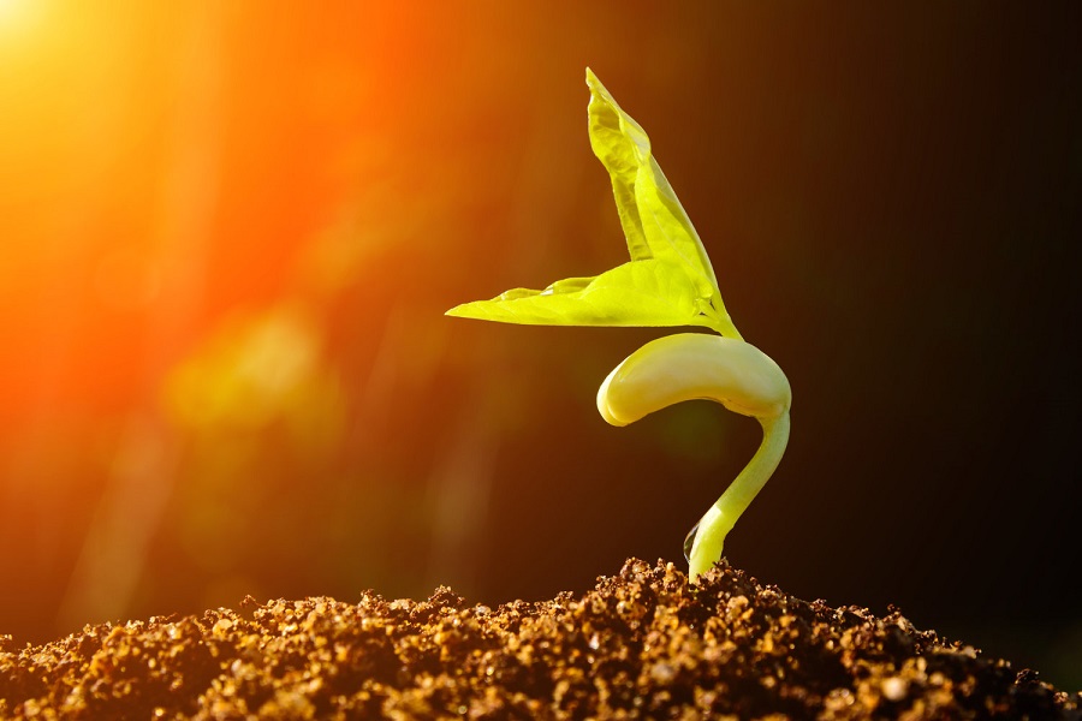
**Question:** Would you say the sprout at (660, 303) sits under 80 mm away from the camera? Write 1 for yes and 0 for no.
**Answer:** 0

**Question:** What distance is the surface at (777, 392) from the camera at? Tell me briefly.
**Answer:** Depth: 138 mm.

**Question:** Measure how far the surface at (691, 261) and the sprout at (660, 303) are from each other. Tell me briefly.
**Answer:** They're about 6 mm apart.

**Question:** Quick one: depth of the surface at (691, 261)? Tell me briefly.
**Answer:** Approximately 142 mm.

**Question:** Could you tell me how far apart the surface at (687, 284) and the surface at (777, 392) really are? Tell me briefly.
**Answer:** roughly 13 mm

**Question:** I need to know: is the surface at (659, 204) over 87 mm from the camera? Write 1 for yes and 0 for no.
**Answer:** 1

**Question:** Estimate depth: the surface at (687, 284). Tell me briefly.
**Answer:** Roughly 142 mm.

